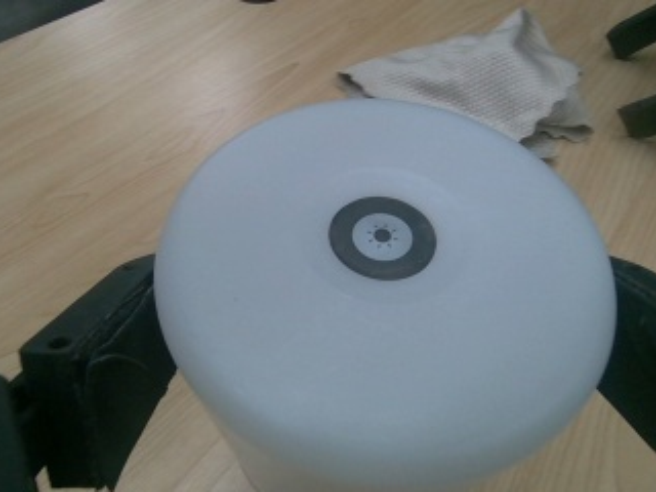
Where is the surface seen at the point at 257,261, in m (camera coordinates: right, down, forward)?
(-0.011, 0.002, 0.067)

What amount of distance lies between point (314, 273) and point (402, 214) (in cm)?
1.8

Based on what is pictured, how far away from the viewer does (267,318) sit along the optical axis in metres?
0.062

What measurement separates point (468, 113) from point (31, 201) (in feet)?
0.843

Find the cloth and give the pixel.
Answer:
[474,78]

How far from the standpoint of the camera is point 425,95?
285 mm

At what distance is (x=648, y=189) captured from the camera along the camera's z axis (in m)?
0.257

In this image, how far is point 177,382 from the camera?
183mm

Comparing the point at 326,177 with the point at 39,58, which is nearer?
the point at 326,177

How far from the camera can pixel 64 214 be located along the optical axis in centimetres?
23.2

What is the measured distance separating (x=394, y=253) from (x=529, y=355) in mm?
24

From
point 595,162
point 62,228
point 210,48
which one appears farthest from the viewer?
point 210,48

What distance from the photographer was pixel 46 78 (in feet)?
0.990

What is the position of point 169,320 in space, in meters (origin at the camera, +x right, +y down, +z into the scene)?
(-0.023, 0.011, 0.065)

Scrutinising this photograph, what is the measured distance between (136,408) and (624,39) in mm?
391

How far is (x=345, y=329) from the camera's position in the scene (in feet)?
0.202

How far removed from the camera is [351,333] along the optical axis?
0.061m

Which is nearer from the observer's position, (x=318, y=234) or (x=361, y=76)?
(x=318, y=234)
